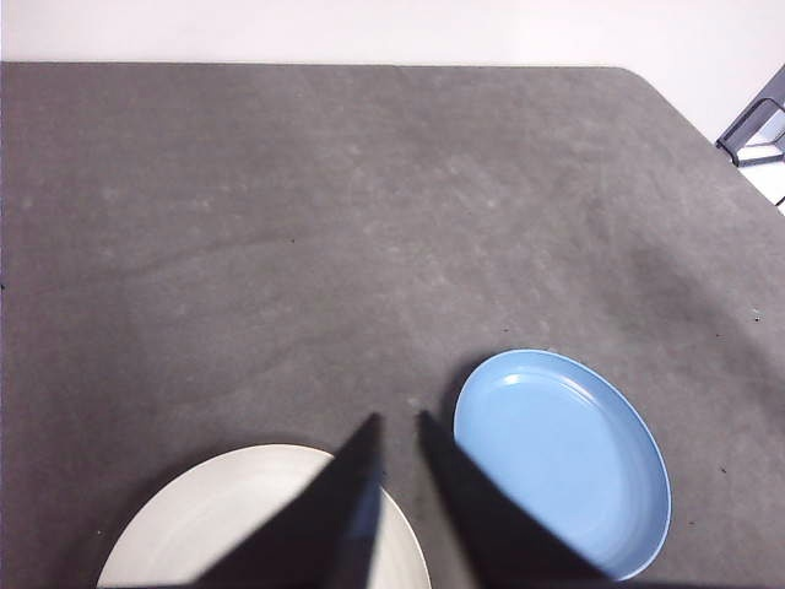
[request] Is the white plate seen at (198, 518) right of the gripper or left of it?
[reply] left
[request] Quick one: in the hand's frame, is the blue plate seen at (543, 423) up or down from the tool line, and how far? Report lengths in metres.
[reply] 0.214 down
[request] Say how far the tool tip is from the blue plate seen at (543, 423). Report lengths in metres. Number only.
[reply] 0.409
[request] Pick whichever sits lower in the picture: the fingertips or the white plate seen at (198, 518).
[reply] the white plate seen at (198, 518)
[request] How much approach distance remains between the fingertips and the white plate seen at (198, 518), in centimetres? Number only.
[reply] 19.1
